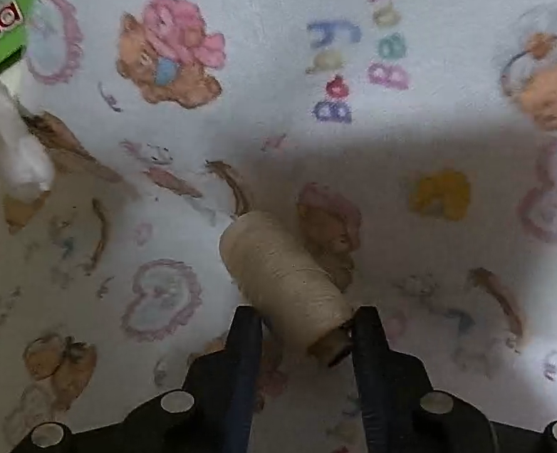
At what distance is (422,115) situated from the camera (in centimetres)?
9.5

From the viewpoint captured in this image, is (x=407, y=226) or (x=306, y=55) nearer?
(x=306, y=55)

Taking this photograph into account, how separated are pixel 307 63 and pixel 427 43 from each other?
2.8 cm

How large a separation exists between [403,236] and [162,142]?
75 mm

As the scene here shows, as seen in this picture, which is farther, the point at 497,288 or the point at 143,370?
the point at 143,370

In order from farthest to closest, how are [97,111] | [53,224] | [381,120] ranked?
[53,224], [97,111], [381,120]

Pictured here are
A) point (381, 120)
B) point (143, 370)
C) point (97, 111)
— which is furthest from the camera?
point (143, 370)

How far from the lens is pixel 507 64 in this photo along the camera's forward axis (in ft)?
0.253

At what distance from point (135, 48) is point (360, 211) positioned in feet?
0.250

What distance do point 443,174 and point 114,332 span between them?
129 millimetres

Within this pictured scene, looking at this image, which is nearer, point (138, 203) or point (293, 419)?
point (293, 419)

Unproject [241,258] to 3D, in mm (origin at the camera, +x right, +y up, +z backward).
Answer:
(-12, -10, -141)

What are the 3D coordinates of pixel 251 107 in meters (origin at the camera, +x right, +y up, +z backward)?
(-0.007, 0.030, -0.107)

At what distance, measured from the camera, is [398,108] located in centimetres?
9.8

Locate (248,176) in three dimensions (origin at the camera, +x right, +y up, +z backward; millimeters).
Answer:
(-9, 15, -131)

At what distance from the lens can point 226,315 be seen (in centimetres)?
15.3

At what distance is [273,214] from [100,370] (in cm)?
8.7

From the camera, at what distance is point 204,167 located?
0.427 feet

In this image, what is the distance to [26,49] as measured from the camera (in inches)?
4.35

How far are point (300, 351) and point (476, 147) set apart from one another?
7.1 centimetres

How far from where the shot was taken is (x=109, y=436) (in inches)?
2.82

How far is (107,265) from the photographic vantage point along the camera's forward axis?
0.585 feet

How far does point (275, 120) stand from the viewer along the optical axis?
11.1 cm
